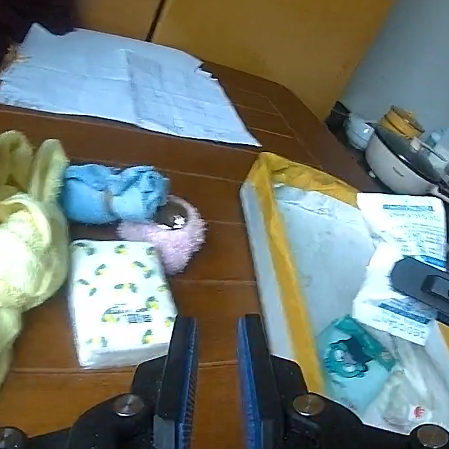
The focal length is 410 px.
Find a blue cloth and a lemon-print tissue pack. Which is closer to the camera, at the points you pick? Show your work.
Blue cloth: pixel (112, 192), depth ≈ 24.8 cm
Lemon-print tissue pack: pixel (118, 304), depth ≈ 20.5 cm
Depths: 20.5 < 24.8
Answer: lemon-print tissue pack
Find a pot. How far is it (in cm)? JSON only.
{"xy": [401, 160], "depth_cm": 113.5}
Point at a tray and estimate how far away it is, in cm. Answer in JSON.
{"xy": [283, 265], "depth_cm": 25.7}
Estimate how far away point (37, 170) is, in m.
0.238
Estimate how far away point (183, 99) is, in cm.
49.4
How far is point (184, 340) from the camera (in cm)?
10.3
